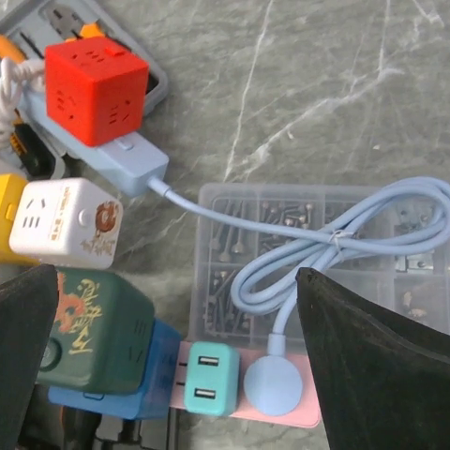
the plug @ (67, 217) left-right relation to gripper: left
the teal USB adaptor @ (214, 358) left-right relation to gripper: right
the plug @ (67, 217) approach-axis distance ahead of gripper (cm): 10
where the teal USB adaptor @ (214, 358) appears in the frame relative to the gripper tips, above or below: below
